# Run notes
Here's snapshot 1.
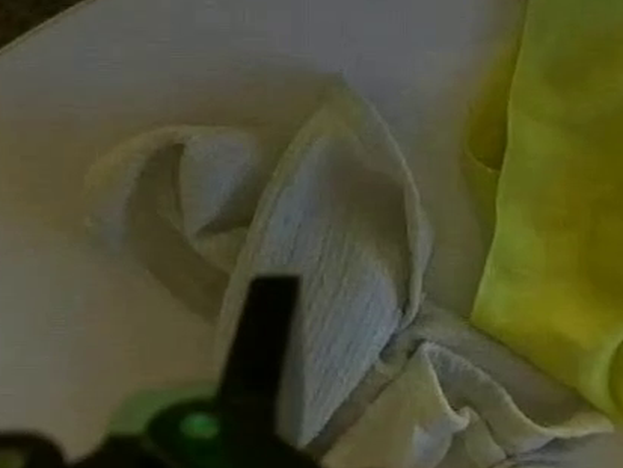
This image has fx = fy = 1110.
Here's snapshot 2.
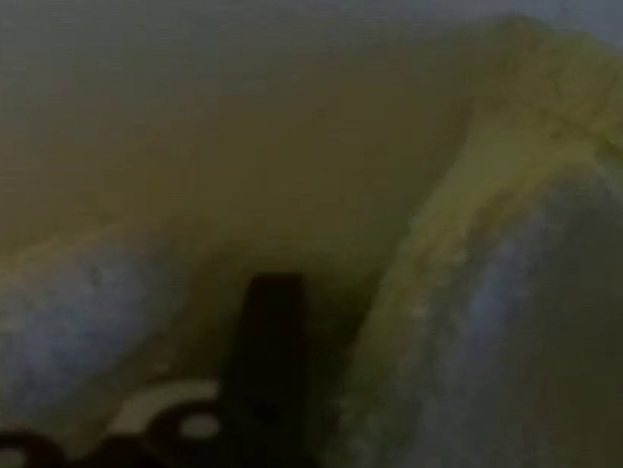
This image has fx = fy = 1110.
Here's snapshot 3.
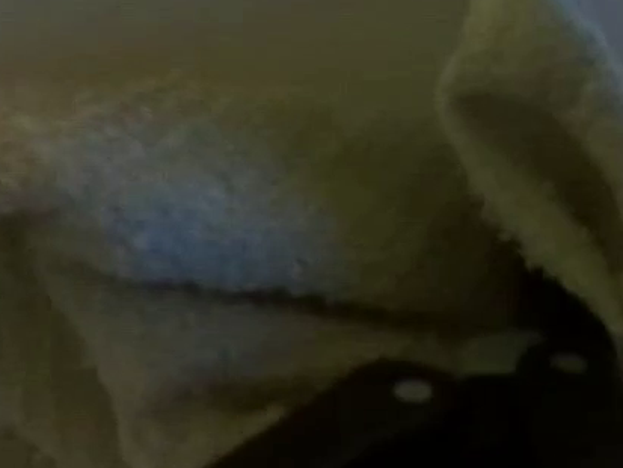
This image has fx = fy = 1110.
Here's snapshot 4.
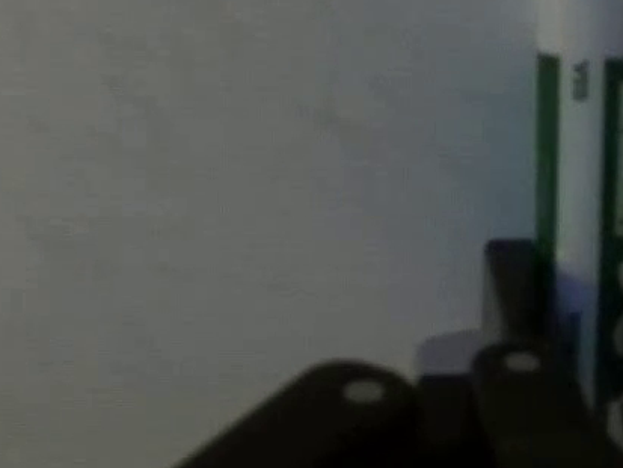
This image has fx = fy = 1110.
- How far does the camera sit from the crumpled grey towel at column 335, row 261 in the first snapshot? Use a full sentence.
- The estimated depth of the crumpled grey towel at column 335, row 261 in the first snapshot from the camera is 61.1 cm.
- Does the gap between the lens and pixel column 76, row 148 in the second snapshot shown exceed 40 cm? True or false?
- false
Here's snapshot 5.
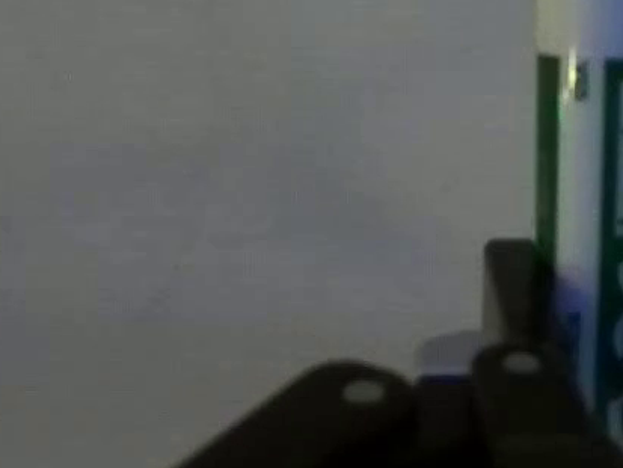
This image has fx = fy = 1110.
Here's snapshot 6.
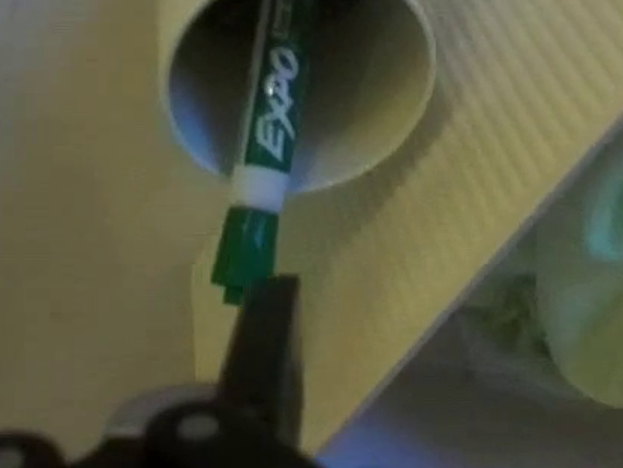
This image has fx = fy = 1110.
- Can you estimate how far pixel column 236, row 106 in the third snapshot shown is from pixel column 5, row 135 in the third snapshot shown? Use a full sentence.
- Measured in 3D, the distance from pixel column 5, row 135 in the third snapshot shown to pixel column 236, row 106 in the third snapshot shown is 3.3 cm.
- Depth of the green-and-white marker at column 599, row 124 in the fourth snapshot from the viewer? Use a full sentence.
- The camera sees the green-and-white marker at column 599, row 124 in the fourth snapshot at a depth of 14.9 cm.
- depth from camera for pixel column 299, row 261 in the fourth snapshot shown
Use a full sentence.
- The camera sees pixel column 299, row 261 in the fourth snapshot shown at a depth of 17.9 cm.
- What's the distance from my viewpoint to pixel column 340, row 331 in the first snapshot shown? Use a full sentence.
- In camera coordinates, pixel column 340, row 331 in the first snapshot shown has a depth of 62.2 cm.
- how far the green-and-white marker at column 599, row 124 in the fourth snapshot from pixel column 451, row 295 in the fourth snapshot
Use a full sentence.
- From the green-and-white marker at column 599, row 124 in the fourth snapshot to pixel column 451, row 295 in the fourth snapshot it is 4.0 cm.
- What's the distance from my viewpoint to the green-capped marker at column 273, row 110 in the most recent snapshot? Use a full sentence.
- Along the camera's viewing axis, the green-capped marker at column 273, row 110 in the most recent snapshot is 32.6 cm out.
